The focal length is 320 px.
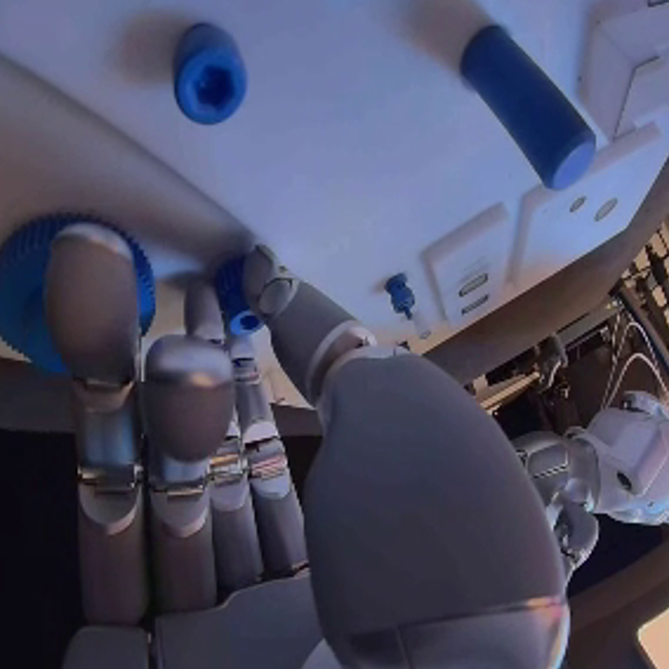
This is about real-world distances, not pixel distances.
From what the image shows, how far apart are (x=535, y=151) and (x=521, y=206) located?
122mm

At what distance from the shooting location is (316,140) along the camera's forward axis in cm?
8.4

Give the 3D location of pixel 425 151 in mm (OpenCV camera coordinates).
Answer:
(32, -53, 105)

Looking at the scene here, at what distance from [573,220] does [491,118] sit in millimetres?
142

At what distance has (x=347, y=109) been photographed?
79 mm

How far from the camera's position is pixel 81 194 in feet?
0.232

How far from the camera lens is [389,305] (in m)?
0.208

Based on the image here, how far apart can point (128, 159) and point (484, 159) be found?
5.31 inches

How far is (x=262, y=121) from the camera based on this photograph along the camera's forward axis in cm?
7.3

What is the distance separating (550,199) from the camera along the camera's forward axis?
15.4 cm

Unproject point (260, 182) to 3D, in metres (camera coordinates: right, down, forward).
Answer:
(-0.021, -0.036, 0.087)

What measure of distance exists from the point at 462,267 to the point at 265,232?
0.129 m

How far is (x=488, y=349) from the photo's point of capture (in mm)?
460

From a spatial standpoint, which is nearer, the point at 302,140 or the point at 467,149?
the point at 302,140

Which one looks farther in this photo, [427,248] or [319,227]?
[427,248]

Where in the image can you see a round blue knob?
(24, 297)

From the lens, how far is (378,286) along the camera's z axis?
18.3 centimetres

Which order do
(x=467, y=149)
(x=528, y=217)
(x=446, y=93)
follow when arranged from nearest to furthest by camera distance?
(x=446, y=93) → (x=467, y=149) → (x=528, y=217)
